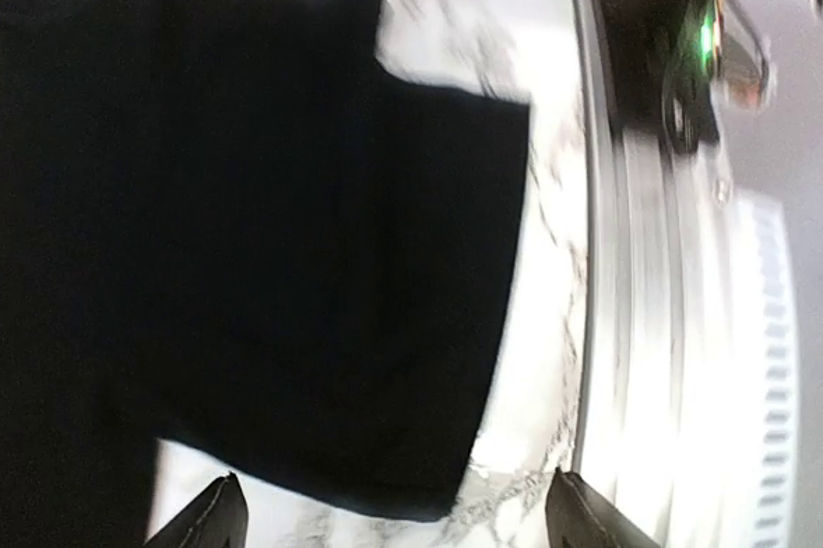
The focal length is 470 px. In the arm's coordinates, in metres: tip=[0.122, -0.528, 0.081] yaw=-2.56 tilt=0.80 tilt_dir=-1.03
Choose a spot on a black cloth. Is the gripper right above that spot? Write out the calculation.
Black cloth: pixel (207, 217)
Where the gripper would land: (390, 476)
Offset right in the picture ≈ -0.076 m
Offset up in the picture ≈ 0.100 m
Picture right, in the arm's axes = (cos(yaw), sin(yaw)) = (cos(-2.56), sin(-2.56)) = (-0.836, -0.549)
Picture up, in the arm's axes = (-sin(yaw), cos(yaw)) = (0.549, -0.836)
Move = offset right × picture right + offset up × picture up = -0.076 × (-0.836, -0.549) + 0.100 × (0.549, -0.836) = (0.118, -0.042) m
Goal = tip + move = (0.122, -0.528) + (0.118, -0.042) = (0.240, -0.570) m
Distance to move = √(0.118² + (-0.042)²) = 0.125 m
Lined up (within 0.02 m)? 0.125 ≥ 0.02, so no
